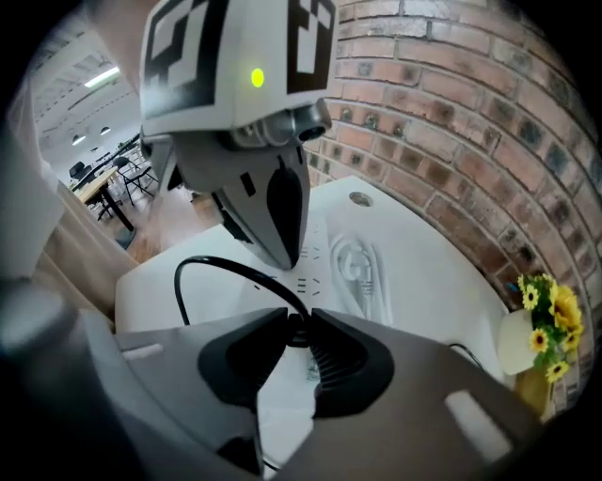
Need depth of the black plug at (x=297, y=333) from the camera. Tell me briefly.
Somewhere near 3.2 inches.

From where this photo was taken, how far away is the spot at (x=409, y=256)? Answer in a sentence.
The camera is 8.2 inches from the spot at (x=409, y=256).

Which one is more in the foreground, the spot at (x=392, y=306) or the spot at (x=376, y=270)? Answer in a sentence.
The spot at (x=376, y=270) is nearer the lens.

In this picture, how far from the camera is the spot at (x=391, y=259)? Tell me briefly.
7.9 inches.

Camera distance of the spot at (x=387, y=201)? Tell me briefly.
Estimated at 12.2 inches.

If you measured straight from the spot at (x=410, y=299) to the black plug at (x=297, y=333) with a ruler, what would you get? Tell me briefly.
6.9 inches

I'd like the distance from the camera to the spot at (x=410, y=299). Tell me briefly.
Close to 6.2 inches.

Estimate how far from the lens the spot at (x=197, y=291) is. Tell me briefly.
5.9 inches.

